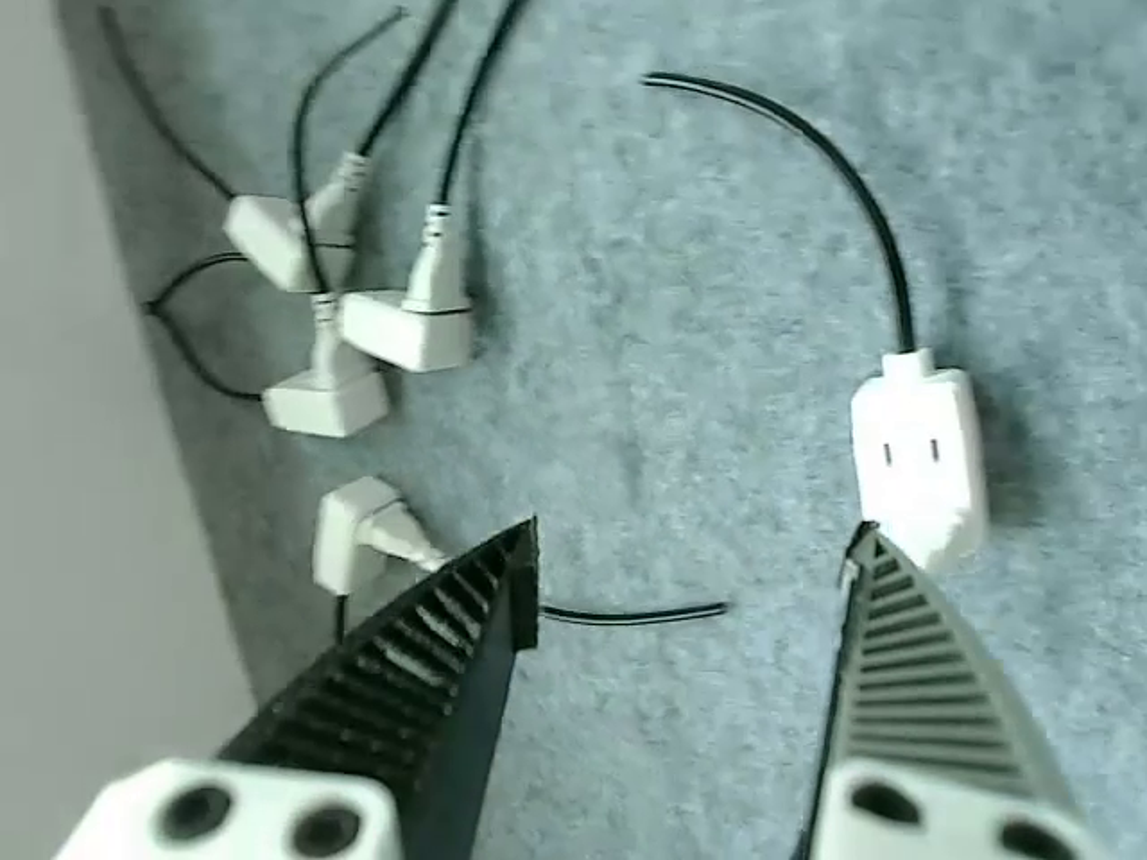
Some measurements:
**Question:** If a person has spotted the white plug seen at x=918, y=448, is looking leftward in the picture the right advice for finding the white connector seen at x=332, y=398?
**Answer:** yes

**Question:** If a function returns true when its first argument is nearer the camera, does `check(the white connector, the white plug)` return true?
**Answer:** no

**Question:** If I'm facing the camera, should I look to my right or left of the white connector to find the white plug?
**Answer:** left

